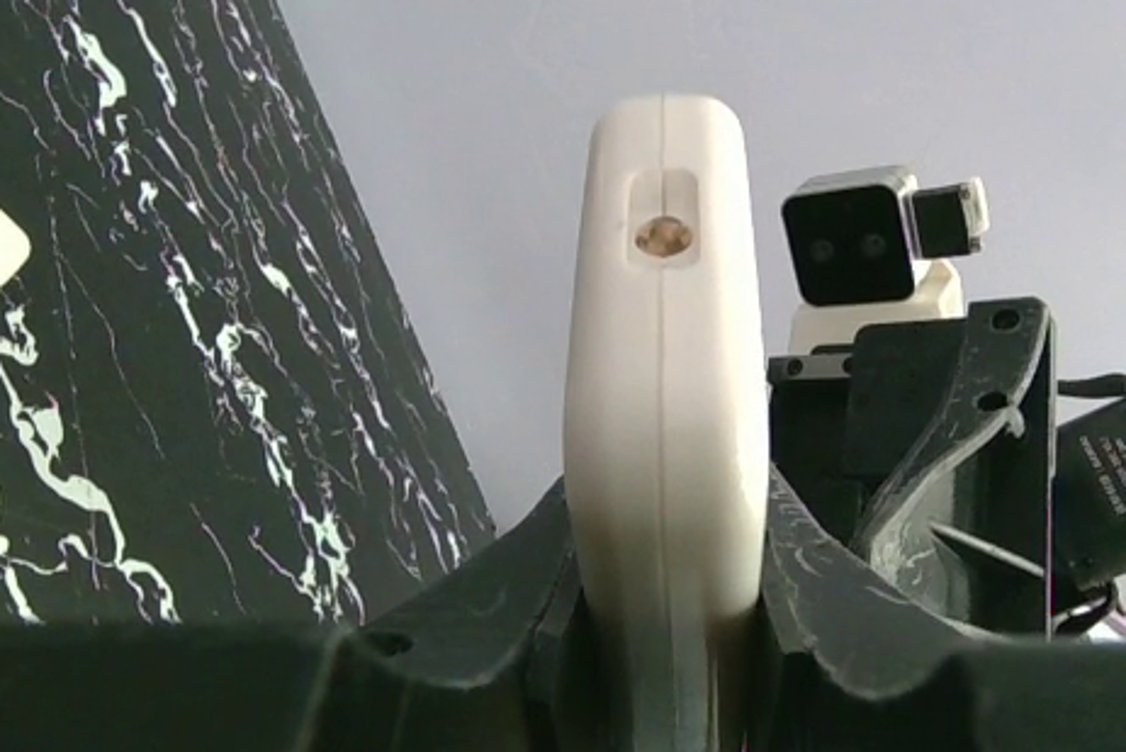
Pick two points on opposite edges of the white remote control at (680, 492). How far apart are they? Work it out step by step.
Real span ≈ 1.6 cm
Edge pixels: (567, 492), (764, 492)
Apparent span = 764 − 567 = 197 px
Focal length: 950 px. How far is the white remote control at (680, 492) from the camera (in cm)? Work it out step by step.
Distance from the camera = focal length × real span / apparent span = 950 × 1.6 / 197 = 7.7 cm
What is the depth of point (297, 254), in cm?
57.7
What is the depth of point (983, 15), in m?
0.74
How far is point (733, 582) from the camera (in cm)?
8.2
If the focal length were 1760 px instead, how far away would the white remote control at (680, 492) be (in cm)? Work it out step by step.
Distance from the camera = focal length × real span / apparent span = 1760 × 1.6 / 197 = 14.3 cm
